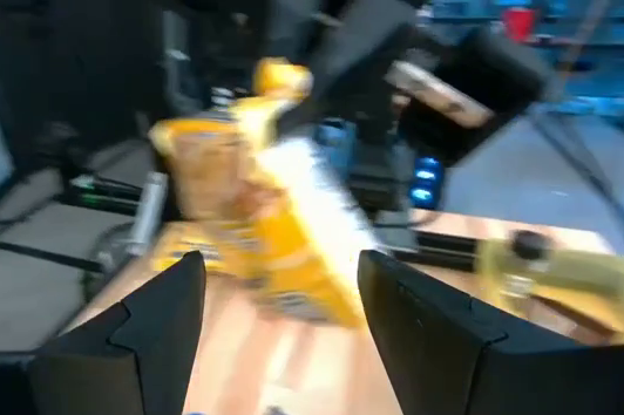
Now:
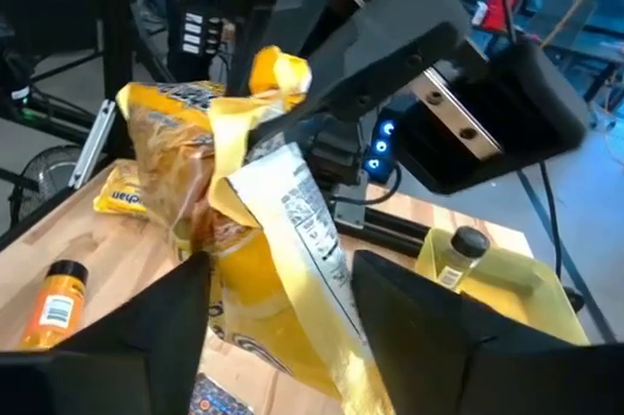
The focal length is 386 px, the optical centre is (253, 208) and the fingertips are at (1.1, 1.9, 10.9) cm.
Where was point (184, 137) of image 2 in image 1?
[220, 140]
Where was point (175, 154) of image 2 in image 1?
[215, 156]
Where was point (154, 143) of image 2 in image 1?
[195, 152]
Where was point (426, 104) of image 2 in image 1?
[412, 92]
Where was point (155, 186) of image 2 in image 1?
[202, 189]
